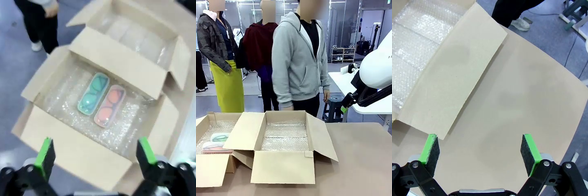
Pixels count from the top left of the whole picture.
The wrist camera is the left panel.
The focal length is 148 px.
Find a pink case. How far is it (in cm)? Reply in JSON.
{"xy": [110, 105], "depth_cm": 54.1}
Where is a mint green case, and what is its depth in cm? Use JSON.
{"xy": [93, 93], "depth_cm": 53.4}
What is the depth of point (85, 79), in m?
0.561
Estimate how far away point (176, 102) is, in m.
0.571
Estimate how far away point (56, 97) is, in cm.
53.5
